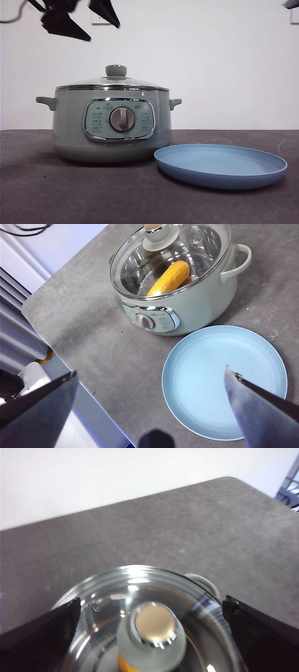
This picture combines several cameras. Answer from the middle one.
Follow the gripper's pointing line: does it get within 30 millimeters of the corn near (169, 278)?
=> No
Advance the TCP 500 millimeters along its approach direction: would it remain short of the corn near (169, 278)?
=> No
